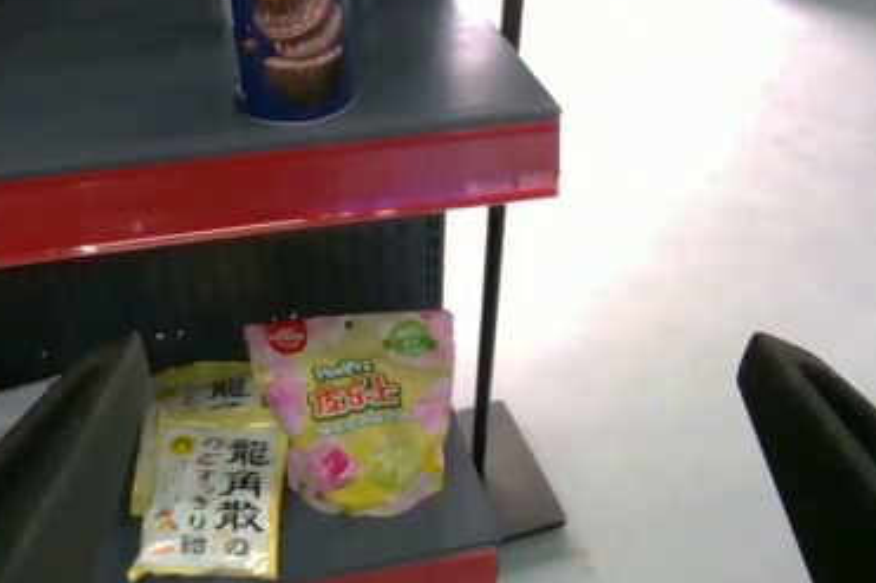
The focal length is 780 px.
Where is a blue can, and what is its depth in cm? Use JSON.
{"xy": [289, 31], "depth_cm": 37.2}
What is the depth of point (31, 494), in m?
0.091
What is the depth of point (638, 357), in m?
1.699
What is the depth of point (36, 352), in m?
0.842
